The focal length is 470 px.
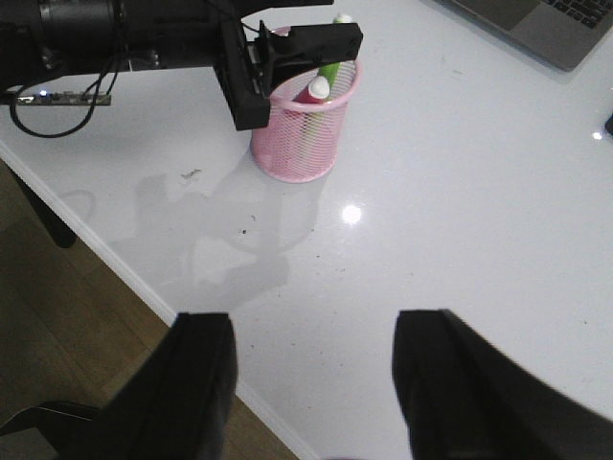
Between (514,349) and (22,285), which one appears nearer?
(514,349)

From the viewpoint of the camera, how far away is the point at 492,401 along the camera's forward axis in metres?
0.080

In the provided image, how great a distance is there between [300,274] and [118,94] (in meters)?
0.252

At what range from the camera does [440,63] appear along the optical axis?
0.519m

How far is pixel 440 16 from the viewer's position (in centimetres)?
56.1

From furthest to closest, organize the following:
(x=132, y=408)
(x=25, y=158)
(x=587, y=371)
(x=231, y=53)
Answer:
(x=25, y=158)
(x=587, y=371)
(x=231, y=53)
(x=132, y=408)

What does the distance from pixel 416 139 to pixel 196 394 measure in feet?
1.361

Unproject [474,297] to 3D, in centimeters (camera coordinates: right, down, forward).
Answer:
(13.8, 6.4, 38.3)

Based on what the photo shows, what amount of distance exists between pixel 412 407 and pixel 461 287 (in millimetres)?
309

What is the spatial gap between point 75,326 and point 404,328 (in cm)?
115.4

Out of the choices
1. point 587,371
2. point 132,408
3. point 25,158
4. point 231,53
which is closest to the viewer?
point 132,408

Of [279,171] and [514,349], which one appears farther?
[279,171]

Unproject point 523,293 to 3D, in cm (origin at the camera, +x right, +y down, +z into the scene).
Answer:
(18.0, 6.1, 38.9)

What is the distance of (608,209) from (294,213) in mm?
291

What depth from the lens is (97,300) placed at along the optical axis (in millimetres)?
1129

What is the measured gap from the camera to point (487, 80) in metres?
0.512

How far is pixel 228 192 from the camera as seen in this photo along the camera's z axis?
41.2 cm

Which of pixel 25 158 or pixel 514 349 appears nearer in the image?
pixel 514 349

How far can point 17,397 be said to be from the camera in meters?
1.009

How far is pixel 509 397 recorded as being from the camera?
0.254 feet

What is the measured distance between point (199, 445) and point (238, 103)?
20.4cm

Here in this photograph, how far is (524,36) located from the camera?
1.778 ft

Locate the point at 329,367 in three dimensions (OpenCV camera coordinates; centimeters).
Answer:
(1.9, 10.8, 34.4)
